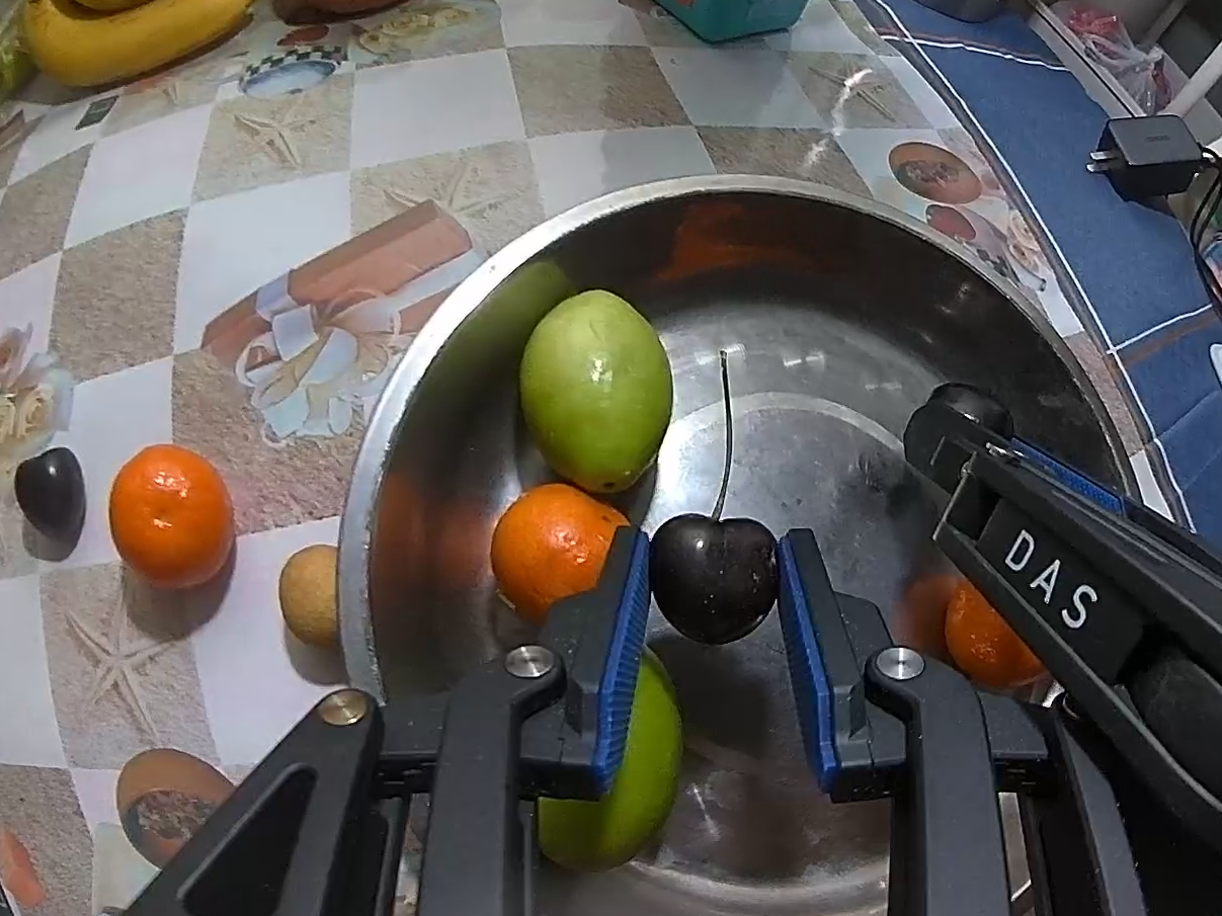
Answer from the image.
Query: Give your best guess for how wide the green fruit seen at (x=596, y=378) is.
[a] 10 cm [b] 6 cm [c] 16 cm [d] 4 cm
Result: [d]
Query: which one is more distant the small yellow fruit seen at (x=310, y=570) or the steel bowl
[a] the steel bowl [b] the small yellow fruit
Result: [a]
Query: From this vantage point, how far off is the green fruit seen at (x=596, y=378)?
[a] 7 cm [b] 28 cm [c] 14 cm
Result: [c]
